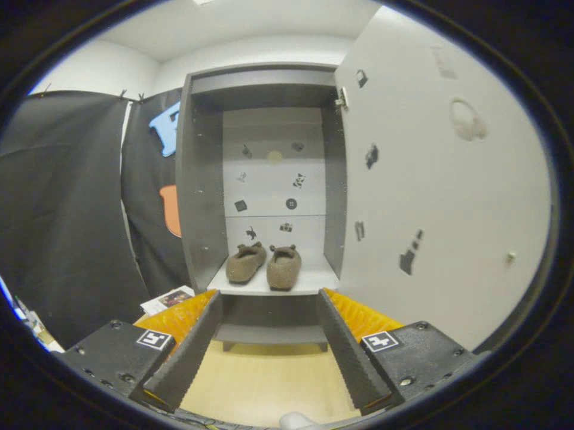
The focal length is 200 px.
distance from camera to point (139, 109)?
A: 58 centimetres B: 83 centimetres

B

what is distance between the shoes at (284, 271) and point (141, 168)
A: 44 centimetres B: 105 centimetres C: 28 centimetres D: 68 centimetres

B

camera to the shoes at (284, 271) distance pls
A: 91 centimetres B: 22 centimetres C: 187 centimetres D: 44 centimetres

D

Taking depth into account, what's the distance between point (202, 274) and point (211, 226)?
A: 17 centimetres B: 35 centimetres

A

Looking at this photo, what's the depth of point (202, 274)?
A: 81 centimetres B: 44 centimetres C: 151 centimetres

B

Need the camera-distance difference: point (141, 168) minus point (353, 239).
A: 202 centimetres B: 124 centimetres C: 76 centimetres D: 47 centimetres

D

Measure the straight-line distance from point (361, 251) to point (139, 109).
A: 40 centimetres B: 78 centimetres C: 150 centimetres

C

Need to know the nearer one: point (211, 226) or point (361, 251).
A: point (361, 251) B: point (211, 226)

A

